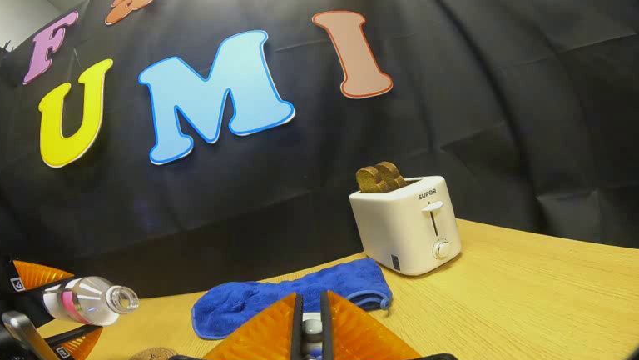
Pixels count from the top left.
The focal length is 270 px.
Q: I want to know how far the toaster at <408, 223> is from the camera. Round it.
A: 37cm
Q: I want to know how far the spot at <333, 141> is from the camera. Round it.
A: 60cm
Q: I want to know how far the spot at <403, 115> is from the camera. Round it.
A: 65cm
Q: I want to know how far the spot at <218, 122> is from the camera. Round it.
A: 55cm
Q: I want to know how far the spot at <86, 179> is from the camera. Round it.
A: 48cm
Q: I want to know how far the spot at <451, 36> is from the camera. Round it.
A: 57cm
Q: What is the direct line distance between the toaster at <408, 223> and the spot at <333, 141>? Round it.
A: 30cm
